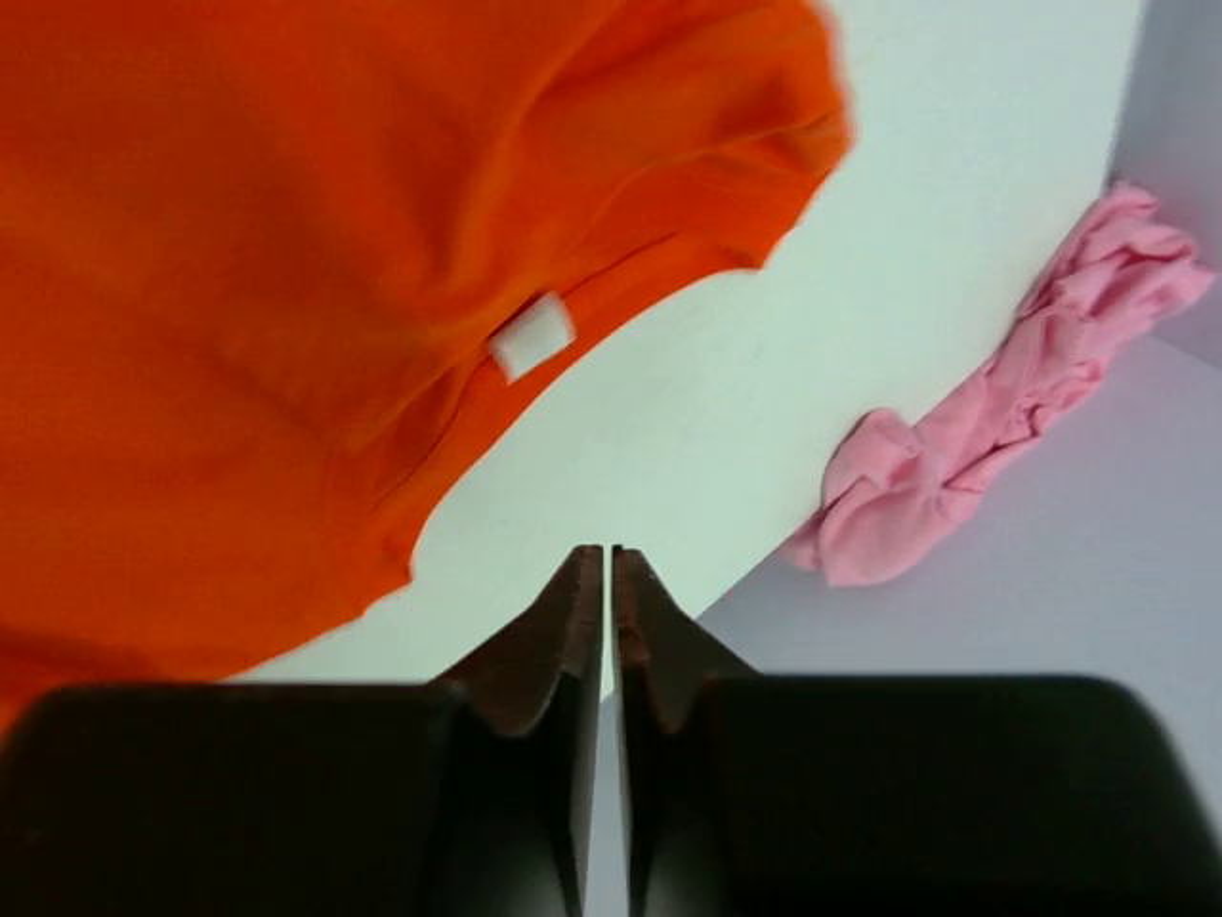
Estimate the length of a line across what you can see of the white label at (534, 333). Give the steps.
Physical span ≈ 2.8 cm
Edge pixels: (496, 358), (567, 313)
Apparent span = √((567 − 496)² + (358 − 313)²) = 84 px
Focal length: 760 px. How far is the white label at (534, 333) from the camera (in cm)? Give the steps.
Distance = focal length × physical span / apparent span = 760 × 2.8 / 84 = 25.3 cm
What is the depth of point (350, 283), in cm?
20.3
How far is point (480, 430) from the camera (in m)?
0.266
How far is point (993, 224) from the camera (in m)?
0.390
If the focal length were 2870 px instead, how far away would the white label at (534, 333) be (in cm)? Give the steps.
Distance = focal length × physical span / apparent span = 2870 × 2.8 / 84 = 95.7 cm
